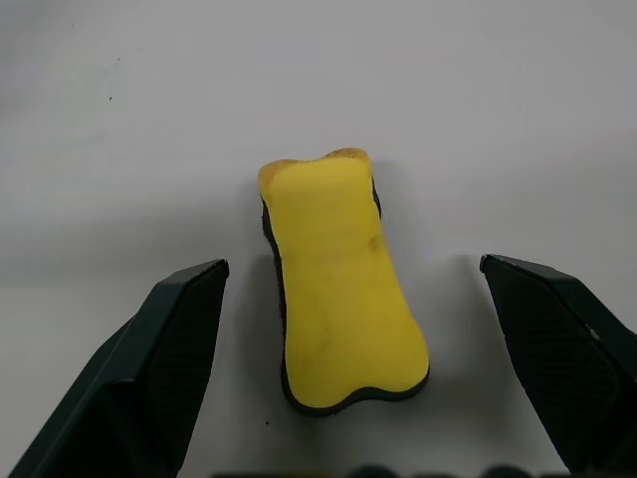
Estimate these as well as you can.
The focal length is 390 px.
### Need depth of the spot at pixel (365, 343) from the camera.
9.1 cm

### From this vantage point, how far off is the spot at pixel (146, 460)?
6.5 cm

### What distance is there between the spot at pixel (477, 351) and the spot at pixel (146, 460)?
7.9 cm

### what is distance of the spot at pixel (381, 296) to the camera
9.7 cm

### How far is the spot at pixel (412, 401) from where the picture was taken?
9.8 cm

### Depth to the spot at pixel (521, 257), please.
11.2 cm

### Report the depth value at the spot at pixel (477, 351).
10.1 cm

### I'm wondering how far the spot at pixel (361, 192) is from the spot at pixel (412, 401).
5.5 cm

